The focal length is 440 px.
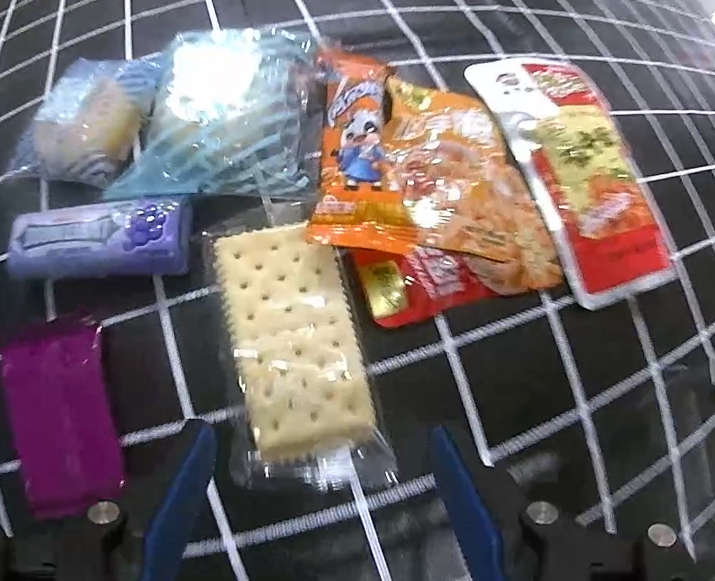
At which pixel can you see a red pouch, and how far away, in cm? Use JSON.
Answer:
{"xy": [583, 177], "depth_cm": 18.4}

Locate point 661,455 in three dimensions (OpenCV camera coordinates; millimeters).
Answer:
(151, 77, 164)

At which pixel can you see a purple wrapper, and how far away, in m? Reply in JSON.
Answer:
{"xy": [57, 408], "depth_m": 0.134}

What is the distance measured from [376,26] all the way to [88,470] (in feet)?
0.848

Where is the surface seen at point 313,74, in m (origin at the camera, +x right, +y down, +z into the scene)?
(-0.018, -0.096, 0.175)

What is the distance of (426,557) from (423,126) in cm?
18.0

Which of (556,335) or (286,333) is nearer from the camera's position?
(286,333)

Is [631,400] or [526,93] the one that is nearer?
[631,400]

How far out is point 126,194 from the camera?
0.151 meters

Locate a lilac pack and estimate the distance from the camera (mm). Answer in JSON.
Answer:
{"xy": [97, 237], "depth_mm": 141}

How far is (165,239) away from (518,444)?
15.5 cm

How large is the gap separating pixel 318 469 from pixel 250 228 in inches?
3.77

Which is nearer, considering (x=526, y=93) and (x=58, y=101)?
(x=58, y=101)

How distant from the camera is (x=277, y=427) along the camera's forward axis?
13.7 centimetres

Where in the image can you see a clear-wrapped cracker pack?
(288, 344)

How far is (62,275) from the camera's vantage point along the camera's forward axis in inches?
5.56

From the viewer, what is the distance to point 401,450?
0.501 feet

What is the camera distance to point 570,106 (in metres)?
0.197

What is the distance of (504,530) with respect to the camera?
6.9cm

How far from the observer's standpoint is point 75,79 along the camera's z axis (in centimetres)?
16.2

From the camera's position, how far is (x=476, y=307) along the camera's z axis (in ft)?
0.567
